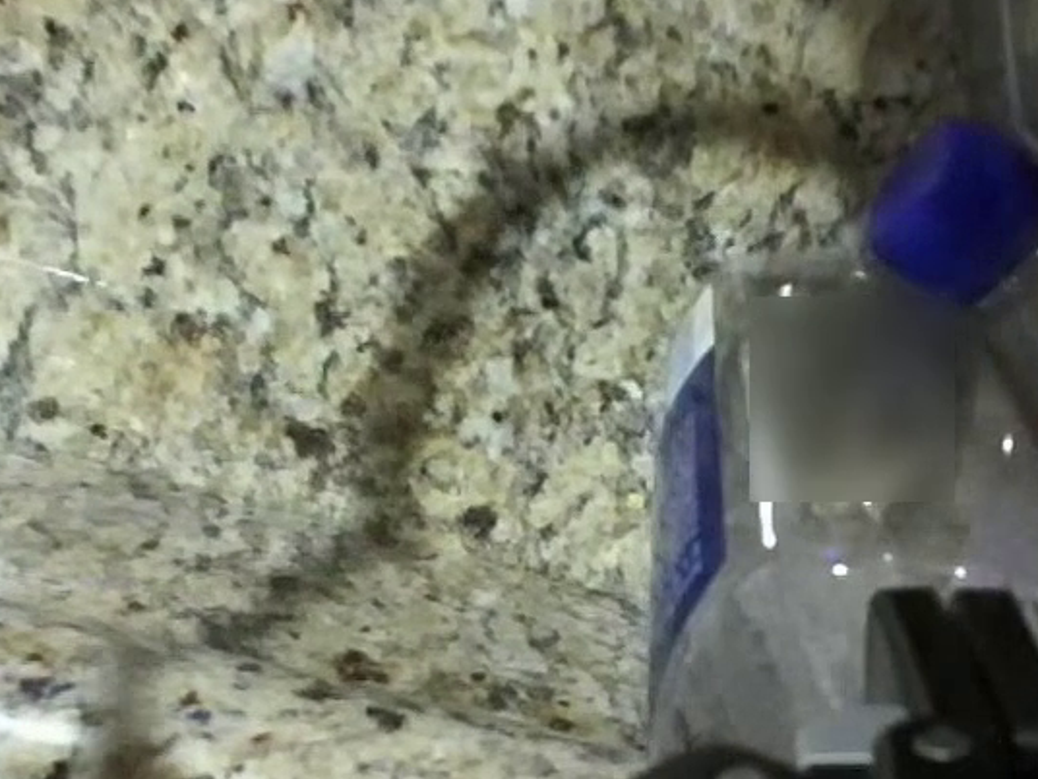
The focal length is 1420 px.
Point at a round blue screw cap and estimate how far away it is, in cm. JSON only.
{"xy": [963, 202], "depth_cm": 24.9}
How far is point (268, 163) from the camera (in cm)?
29.0
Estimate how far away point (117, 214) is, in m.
0.292
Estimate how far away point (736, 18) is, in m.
0.284
